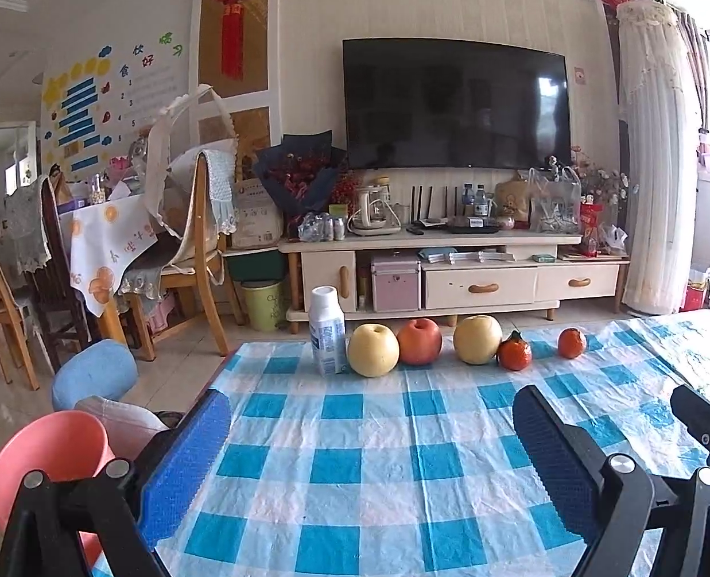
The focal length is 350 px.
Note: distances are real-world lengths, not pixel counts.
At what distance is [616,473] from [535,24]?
2.246 m

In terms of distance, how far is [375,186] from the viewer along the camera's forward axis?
1636mm

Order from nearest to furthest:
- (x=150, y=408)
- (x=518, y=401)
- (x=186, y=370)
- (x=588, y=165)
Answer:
1. (x=518, y=401)
2. (x=150, y=408)
3. (x=186, y=370)
4. (x=588, y=165)

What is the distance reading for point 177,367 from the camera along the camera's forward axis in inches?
56.52

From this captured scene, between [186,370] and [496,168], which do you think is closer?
[186,370]

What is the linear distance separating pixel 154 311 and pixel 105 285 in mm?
530

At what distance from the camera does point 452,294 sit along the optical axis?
1560mm

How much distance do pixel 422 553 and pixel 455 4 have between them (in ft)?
7.127

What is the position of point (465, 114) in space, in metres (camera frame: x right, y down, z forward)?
(0.545, -0.877, 1.559)

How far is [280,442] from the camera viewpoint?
15.66 inches

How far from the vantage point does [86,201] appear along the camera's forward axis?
1.112 m

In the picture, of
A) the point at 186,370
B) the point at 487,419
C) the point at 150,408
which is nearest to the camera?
the point at 487,419

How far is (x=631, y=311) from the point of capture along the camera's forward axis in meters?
1.527

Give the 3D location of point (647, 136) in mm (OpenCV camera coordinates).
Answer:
(1465, -786, 1200)

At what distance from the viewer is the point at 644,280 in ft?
4.600

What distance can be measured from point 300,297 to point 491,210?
1.041 meters

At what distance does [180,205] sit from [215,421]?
1.641 m

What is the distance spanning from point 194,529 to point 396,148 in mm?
1695

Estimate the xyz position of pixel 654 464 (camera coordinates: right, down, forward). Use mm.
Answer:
(345, 206, 260)

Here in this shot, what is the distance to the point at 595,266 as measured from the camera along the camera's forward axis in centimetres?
149.6

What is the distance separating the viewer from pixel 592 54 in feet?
4.546

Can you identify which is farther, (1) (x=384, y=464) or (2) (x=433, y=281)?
(2) (x=433, y=281)

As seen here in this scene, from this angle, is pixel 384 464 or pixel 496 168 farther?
pixel 496 168
